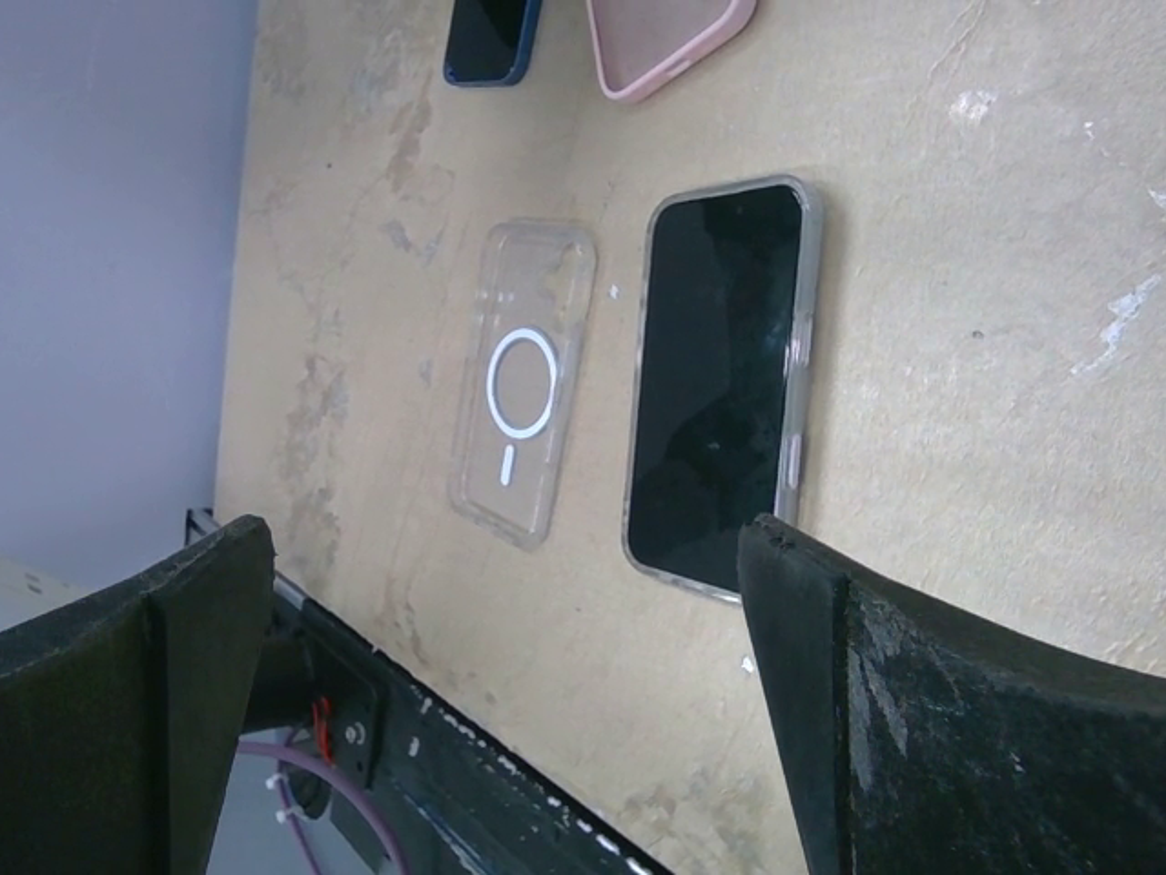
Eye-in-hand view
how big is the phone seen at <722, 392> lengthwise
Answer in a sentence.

Based on the photo, the length of the phone seen at <722, 392> is estimated at 15.1 cm.

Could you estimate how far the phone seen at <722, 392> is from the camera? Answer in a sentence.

Judging by eye, the phone seen at <722, 392> is 29.1 cm from the camera.

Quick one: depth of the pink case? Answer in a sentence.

The estimated depth of the pink case from the camera is 33.6 cm.

